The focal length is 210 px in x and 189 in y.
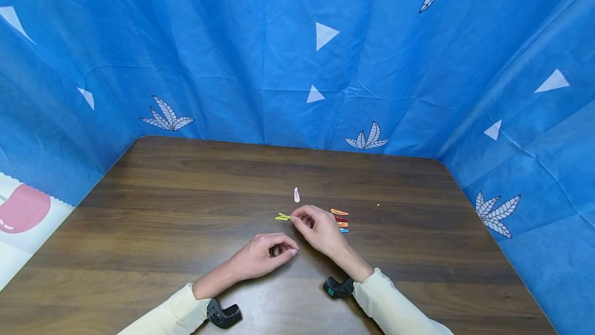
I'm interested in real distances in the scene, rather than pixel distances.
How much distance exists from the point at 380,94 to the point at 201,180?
53.1cm

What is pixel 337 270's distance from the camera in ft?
1.462

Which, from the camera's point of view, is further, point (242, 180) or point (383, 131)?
point (383, 131)

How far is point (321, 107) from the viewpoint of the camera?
59.5 centimetres

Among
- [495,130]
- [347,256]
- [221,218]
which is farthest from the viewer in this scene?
[495,130]

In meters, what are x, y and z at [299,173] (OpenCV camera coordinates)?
(0.004, 0.019, 0.622)

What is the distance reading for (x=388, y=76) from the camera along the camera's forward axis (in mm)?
510

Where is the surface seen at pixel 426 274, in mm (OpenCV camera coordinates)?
(273, 254, 456)

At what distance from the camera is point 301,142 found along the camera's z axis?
68.5cm

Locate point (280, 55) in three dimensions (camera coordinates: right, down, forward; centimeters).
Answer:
(-3.9, -27.1, 46.6)

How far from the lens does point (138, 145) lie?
637 mm

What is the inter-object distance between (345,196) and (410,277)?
0.240 meters

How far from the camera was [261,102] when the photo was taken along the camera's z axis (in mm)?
551

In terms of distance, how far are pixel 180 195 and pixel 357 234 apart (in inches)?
17.49

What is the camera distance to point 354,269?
380 mm

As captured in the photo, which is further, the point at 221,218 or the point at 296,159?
the point at 296,159

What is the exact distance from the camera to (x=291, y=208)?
54.2 cm

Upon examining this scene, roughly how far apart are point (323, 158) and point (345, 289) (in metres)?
0.409

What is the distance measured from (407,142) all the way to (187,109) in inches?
26.29

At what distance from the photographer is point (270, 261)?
39.2cm

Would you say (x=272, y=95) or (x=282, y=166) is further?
(x=282, y=166)

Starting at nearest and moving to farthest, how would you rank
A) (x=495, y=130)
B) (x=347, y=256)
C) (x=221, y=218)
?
(x=347, y=256)
(x=221, y=218)
(x=495, y=130)

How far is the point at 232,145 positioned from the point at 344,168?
36.7 cm
